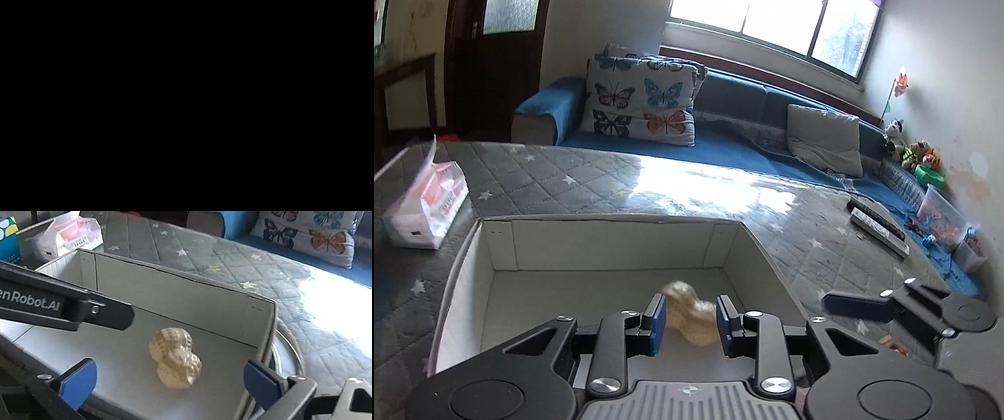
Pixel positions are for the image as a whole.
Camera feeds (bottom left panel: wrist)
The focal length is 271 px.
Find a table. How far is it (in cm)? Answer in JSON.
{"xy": [333, 337], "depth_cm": 32.3}
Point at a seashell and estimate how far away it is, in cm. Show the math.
Pixel: (176, 358)
Edges: (165, 385), (193, 353)
Span in pixels = √((193 - 165)² + (385 - 353)²) = 43 px
True span ≈ 4.1 cm
Depth = focal length × true span / span in pixels = 271 × 4.1 / 43 = 25.8 cm
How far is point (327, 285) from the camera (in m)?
0.436
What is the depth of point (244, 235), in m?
1.464
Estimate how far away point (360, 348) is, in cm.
30.1
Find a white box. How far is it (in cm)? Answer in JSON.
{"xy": [170, 278], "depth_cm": 32.8}
